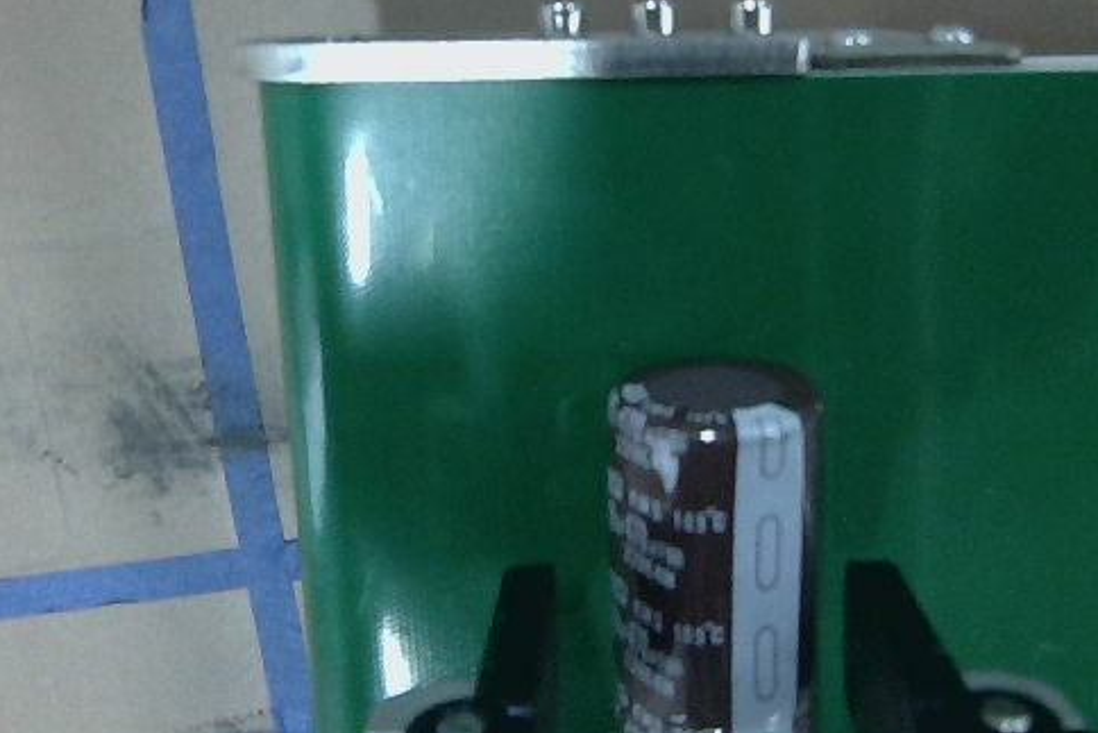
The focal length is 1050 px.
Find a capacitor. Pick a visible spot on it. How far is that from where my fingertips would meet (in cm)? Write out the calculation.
Where the fingertips would meet: pixel (697, 625), depth ≈ 16.0 cm
Capacitor: pixel (713, 439), depth ≈ 14.0 cm
Forward = object depth - fingertip depth = 14.0 - 16.0 = -2.0 cm
Right of the fingertips ≈ 0.1 cm
Down from the fingertips ≈ -3.2 cm
Straight-line distance = sqrt(forward^2 + right^2 + down^2) = sqrt((-2.0)^2 + 0.1^2 + (-3.2)^2) = 3.8 cm
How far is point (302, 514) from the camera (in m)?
0.167
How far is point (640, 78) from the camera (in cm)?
15.1
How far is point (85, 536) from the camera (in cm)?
23.3
